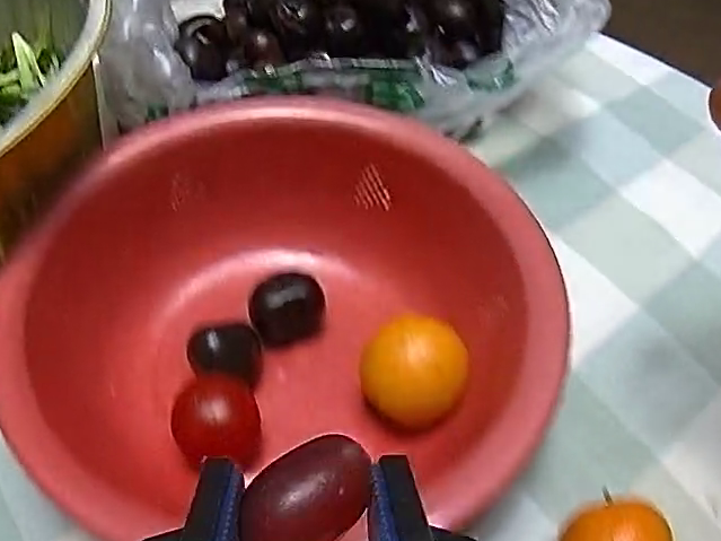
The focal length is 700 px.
If the robot picked up the dark red oval tomato at column 306, row 500, which horizontal direction would it need to carry it to reach the red bowl at column 146, row 258? Answer: left
Is the orange fruit at column 413, row 371 farther from the camera or closer to it than the dark red oval tomato at column 306, row 500? Answer: farther
If the robot picked up the orange fruit at column 413, row 371, which horizontal direction would it need to carry it to reach the red bowl at column 146, row 258? Answer: left
